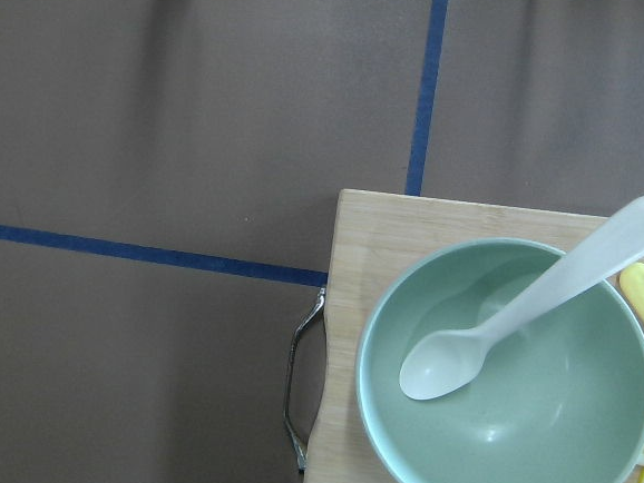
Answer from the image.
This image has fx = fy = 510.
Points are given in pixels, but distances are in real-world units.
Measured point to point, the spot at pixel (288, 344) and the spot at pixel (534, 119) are 0.217 m apart.
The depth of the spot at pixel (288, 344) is 0.338 m.
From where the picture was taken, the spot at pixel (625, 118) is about 0.330 m away.
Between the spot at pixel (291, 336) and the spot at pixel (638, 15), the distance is 0.308 m.
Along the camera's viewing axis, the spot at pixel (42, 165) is 0.350 m out.
